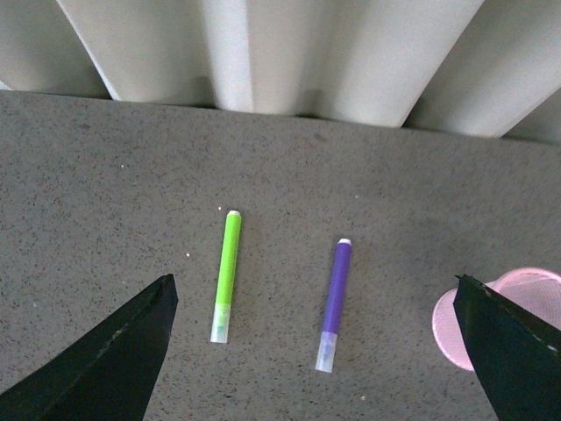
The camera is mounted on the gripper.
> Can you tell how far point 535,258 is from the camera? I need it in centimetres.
Estimated at 37.1 cm.
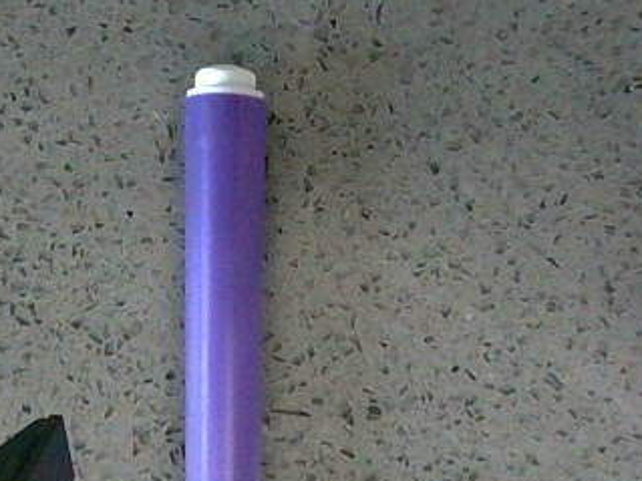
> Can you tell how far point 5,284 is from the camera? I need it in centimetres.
Estimated at 16.2 cm.
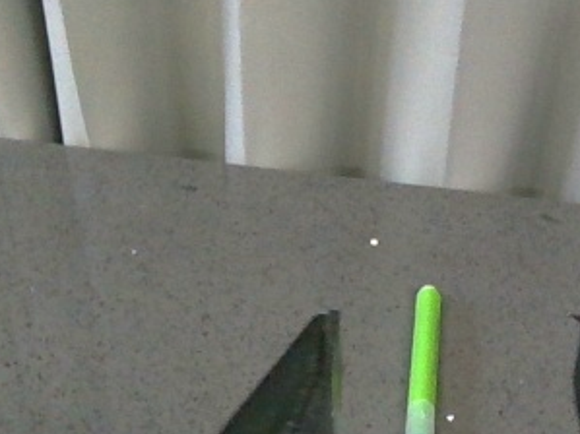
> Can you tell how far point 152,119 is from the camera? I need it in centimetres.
Estimated at 66.2 cm.
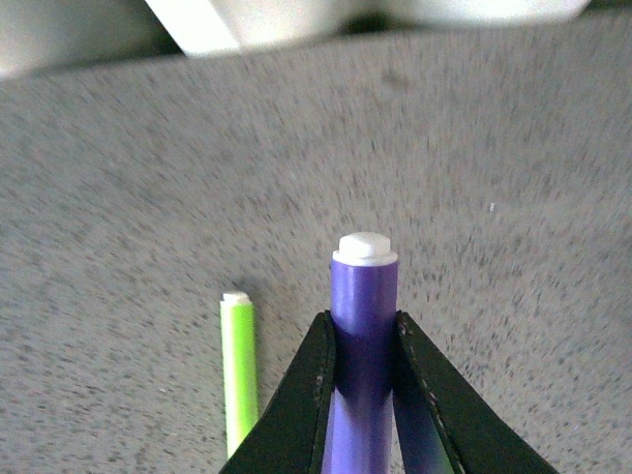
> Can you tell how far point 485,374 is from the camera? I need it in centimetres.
Estimated at 25.6 cm.
